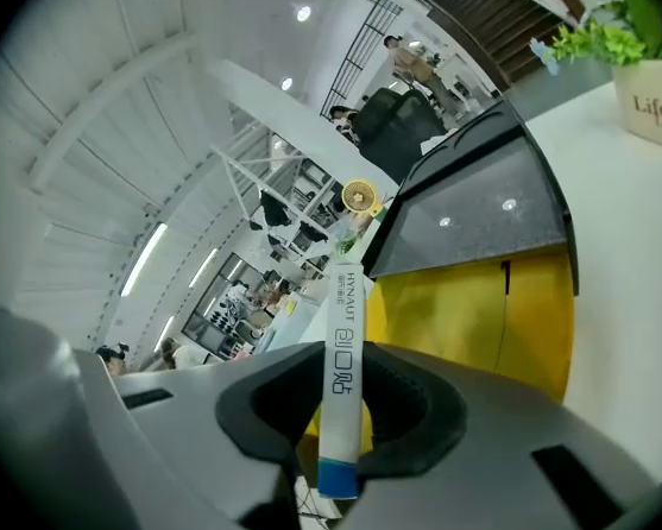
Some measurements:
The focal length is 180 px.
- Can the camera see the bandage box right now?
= yes
